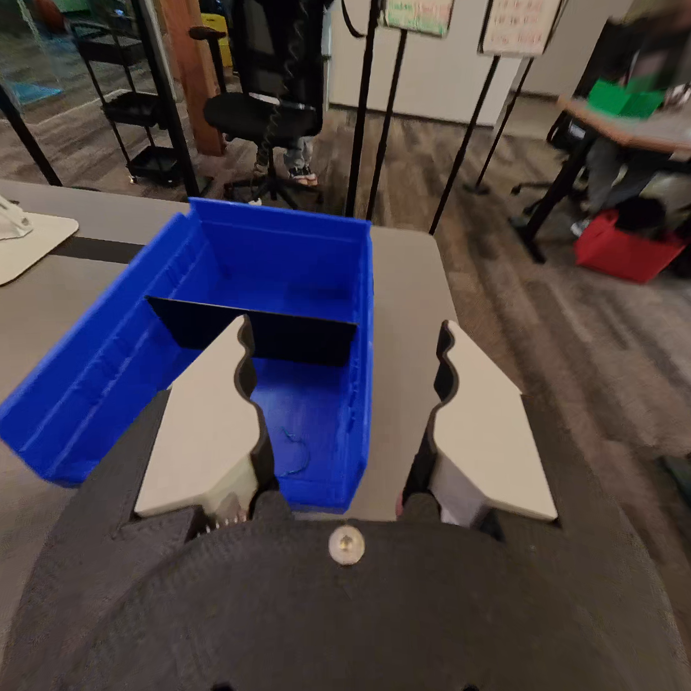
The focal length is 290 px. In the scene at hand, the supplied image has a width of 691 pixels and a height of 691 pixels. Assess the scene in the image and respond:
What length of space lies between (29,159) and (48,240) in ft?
8.78

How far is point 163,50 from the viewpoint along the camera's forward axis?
3.06 metres

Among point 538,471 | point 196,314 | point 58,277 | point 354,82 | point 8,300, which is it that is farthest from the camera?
point 354,82

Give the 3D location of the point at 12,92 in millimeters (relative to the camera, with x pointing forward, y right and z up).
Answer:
(2556, -2933, 2232)

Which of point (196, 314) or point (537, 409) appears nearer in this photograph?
point (537, 409)

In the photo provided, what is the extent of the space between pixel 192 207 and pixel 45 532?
1.063ft

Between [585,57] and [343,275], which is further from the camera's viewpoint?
[585,57]

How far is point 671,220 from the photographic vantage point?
2.12 m

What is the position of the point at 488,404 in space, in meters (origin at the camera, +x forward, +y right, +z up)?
(0.084, 0.041, -0.017)

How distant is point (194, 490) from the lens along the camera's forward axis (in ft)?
0.20

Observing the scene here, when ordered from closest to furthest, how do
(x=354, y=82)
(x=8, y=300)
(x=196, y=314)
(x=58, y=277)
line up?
1. (x=196, y=314)
2. (x=8, y=300)
3. (x=58, y=277)
4. (x=354, y=82)

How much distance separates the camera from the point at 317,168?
248.8 centimetres

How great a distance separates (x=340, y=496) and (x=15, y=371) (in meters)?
0.34

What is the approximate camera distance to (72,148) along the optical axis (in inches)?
86.90

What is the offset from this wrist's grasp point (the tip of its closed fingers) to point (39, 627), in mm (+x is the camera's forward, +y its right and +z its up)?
(-109, -47, -57)

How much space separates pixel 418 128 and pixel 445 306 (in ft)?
13.60

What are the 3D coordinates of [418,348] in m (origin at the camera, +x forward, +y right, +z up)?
(0.364, 0.092, -0.004)

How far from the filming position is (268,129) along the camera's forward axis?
4.302 ft

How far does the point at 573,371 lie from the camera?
136.0 cm

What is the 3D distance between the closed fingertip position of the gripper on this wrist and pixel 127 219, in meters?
0.51

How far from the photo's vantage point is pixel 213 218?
348 mm

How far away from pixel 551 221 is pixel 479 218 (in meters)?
0.63

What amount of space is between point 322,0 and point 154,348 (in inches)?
76.90

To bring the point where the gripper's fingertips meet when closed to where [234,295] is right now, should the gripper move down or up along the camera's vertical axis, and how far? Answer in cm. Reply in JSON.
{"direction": "up", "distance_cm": 5.2}

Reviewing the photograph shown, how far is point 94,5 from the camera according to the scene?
395.2 cm

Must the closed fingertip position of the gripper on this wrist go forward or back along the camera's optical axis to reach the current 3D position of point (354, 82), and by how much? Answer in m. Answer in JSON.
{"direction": "forward", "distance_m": 3.315}

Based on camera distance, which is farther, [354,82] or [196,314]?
[354,82]
